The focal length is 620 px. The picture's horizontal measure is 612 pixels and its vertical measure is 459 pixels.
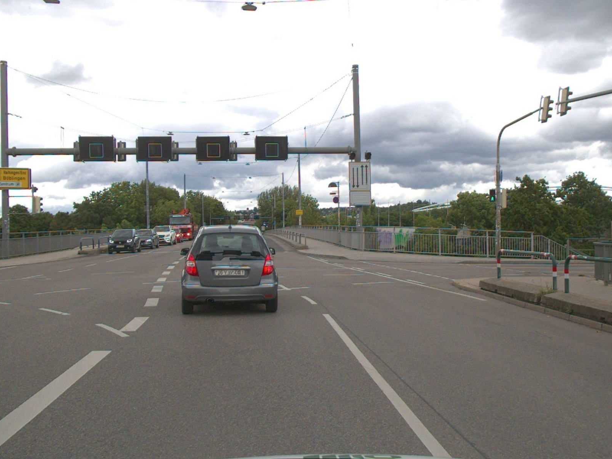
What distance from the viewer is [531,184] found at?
35749 millimetres

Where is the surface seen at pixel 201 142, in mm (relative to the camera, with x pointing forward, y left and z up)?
(34447, 5803, 4612)

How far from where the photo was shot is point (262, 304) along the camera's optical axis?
11.0m

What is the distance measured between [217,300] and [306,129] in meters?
26.1

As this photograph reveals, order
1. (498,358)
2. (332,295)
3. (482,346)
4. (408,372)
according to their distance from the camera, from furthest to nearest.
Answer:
(332,295) → (482,346) → (498,358) → (408,372)

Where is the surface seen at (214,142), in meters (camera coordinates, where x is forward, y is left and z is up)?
(34.56, 5.08, 4.65)

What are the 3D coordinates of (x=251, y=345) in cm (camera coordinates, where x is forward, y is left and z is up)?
(822, 72, -146)

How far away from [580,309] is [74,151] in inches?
1180

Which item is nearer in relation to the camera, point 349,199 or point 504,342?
point 504,342

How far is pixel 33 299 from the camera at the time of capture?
559 inches

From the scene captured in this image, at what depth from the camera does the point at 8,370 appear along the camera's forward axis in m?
6.97

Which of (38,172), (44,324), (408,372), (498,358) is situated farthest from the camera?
(38,172)

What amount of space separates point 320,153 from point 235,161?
16.2ft

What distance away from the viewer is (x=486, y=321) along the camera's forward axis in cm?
1018

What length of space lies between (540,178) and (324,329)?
1170 inches

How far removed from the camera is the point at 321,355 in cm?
757

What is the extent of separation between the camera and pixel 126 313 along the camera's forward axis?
11565 mm

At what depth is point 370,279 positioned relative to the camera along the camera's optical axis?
60.7 feet

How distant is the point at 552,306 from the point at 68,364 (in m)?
8.40

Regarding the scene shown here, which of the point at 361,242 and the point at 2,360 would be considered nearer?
the point at 2,360

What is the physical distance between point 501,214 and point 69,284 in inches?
1011

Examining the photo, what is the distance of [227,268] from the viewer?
34.5 feet
